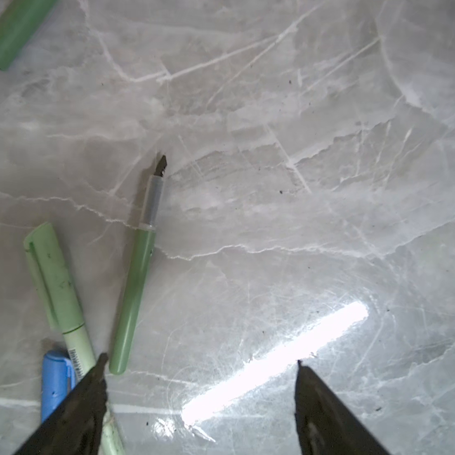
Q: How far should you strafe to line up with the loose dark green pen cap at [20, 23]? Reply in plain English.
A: To line the gripper up with the loose dark green pen cap at [20, 23], it needs to move 9.9 cm to the left.
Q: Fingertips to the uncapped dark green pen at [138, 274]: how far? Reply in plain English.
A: Distance from the fingertips to the uncapped dark green pen at [138, 274]: 8.2 cm.
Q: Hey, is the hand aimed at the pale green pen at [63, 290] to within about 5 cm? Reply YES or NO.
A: NO.
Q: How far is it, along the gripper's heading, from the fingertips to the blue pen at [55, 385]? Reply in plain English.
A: The axial distance from the jaws to the blue pen at [55, 385] is 4.0 cm.
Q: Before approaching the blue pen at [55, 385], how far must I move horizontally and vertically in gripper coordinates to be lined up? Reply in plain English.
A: To center the blue pen at [55, 385] on the tool axis, the gripper moves 7.9 cm to the left and 5.5 cm down.
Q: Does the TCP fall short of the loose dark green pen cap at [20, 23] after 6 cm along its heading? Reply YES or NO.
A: YES.
